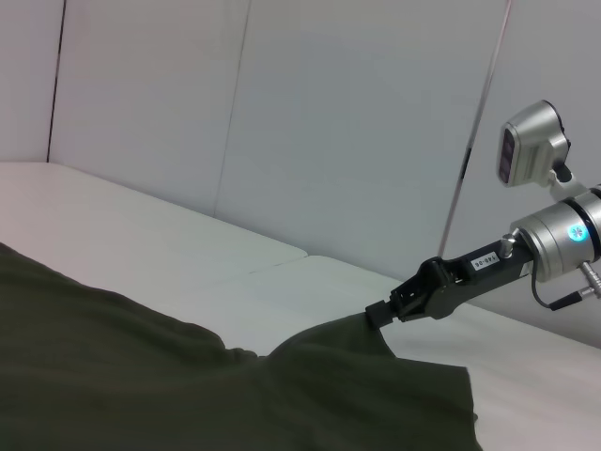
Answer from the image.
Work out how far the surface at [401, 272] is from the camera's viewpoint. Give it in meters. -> 0.843m
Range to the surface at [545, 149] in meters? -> 0.527m
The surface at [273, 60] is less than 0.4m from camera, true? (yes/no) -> No
